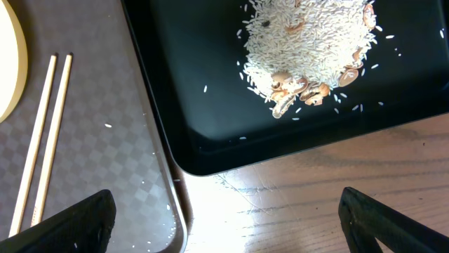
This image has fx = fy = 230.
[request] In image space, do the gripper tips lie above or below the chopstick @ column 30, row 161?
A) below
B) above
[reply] A
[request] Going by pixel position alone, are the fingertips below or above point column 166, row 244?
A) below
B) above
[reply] B
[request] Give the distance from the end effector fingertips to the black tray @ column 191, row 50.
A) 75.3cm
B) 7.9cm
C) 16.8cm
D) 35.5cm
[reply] C
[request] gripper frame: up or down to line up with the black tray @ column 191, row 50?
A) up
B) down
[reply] A
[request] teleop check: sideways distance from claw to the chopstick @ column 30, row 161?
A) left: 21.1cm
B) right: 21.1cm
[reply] A
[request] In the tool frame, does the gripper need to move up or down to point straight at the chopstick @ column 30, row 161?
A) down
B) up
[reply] A
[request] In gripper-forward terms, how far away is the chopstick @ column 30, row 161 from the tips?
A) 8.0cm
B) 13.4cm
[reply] B
